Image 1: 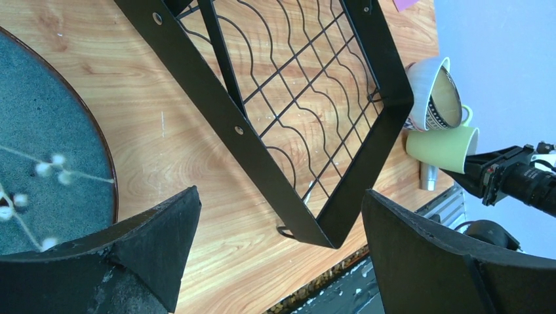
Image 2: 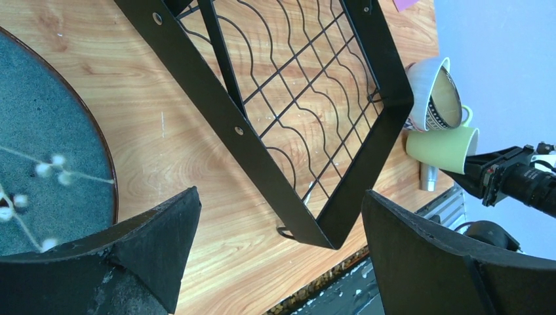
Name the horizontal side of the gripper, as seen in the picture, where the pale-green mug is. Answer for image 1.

right

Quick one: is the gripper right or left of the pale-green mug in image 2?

left

